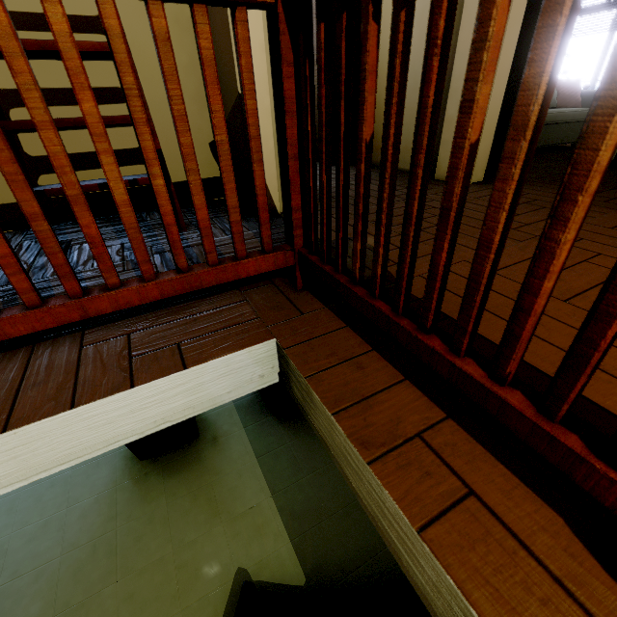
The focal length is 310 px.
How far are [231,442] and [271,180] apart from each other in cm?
336

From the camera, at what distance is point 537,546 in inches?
20.3

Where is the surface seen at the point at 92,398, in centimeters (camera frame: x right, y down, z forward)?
(-58, 24, 83)

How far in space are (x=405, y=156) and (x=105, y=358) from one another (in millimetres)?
3461

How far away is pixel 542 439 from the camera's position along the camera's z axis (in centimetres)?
51

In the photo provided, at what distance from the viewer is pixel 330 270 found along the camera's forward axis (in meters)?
1.02

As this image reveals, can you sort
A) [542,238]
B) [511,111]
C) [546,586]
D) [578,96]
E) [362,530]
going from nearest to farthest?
[542,238]
[546,586]
[511,111]
[362,530]
[578,96]

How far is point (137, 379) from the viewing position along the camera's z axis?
88 centimetres

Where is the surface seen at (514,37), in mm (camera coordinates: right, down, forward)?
(1505, -1984, 2256)

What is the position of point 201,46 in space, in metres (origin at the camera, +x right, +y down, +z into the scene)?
(-0.28, -0.68, 0.80)

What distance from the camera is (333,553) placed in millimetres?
2994

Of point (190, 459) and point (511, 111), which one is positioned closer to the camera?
point (511, 111)

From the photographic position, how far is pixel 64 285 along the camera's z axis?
35.5 inches

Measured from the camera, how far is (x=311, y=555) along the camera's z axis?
2988 mm

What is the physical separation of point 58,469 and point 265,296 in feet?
2.69

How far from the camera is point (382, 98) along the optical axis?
343 cm

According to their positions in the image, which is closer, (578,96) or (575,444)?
(575,444)

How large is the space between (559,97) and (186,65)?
4.92 metres

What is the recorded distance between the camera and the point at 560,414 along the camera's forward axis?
495mm

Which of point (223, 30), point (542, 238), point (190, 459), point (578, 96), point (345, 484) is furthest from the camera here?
point (578, 96)

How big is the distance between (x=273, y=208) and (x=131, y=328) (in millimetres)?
1385

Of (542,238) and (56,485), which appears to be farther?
(56,485)

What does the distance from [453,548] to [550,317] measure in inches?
34.2
